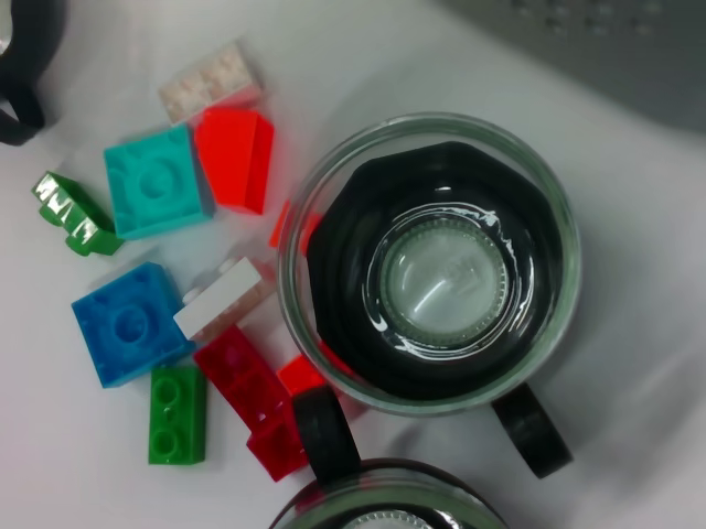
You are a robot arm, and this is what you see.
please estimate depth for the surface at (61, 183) 23.3 cm
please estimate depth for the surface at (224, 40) 23.8 cm
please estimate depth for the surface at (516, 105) 20.9 cm
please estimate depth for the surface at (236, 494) 21.3 cm
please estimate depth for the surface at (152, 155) 22.5 cm
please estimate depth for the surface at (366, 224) 19.5 cm
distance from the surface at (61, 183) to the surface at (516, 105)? 15.6 cm
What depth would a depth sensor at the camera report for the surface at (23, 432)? 23.6 cm
